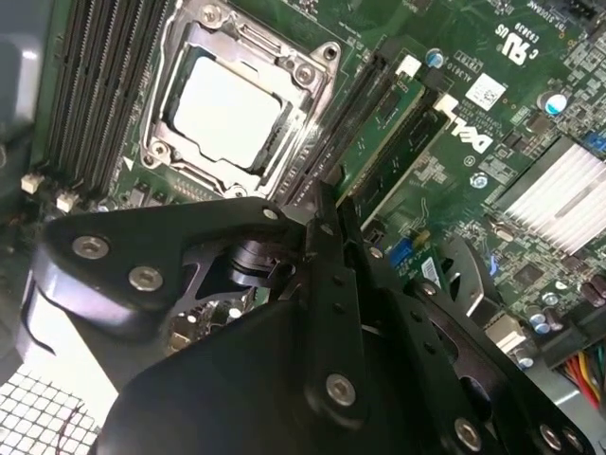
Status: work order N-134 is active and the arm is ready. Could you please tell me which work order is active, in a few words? Work order N-134
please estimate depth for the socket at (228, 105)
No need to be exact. about 17 cm
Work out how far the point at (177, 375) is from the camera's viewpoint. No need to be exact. about 6 cm
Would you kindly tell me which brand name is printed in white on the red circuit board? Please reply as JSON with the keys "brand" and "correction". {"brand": "Dell", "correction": "The circuit board is green, not red."}
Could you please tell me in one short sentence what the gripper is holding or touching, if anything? The gripper's fingertips appear to be at a green memory module on the circuit board.
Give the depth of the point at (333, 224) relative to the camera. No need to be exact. about 14 cm
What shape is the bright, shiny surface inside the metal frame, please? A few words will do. Roughly square, with rounded corners
